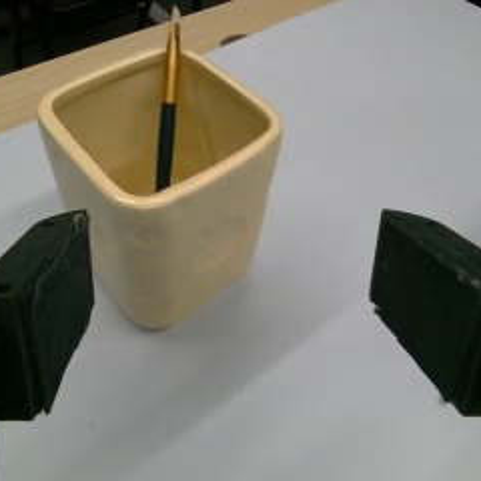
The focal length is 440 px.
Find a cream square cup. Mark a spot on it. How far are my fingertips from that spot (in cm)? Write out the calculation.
Where the fingertips would meet: at (245, 248), depth ≈ 11.2 cm
Cream square cup: at (175, 235), depth ≈ 16.9 cm
Forward = object depth − fingertip depth = 16.9 − 11.2 = 5.7 cm
Right of the fingertips ≈ -2.2 cm
Down from the fingertips ≈ -0.4 cm
Distance = √(forward² + right² + down²) = √(5.7² + (-2.2)² + (-0.4)²) = 6.1 cm
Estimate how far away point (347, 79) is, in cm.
38.4
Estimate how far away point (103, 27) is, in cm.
157.9
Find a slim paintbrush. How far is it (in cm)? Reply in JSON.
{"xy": [173, 55], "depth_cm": 20.4}
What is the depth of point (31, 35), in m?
1.434
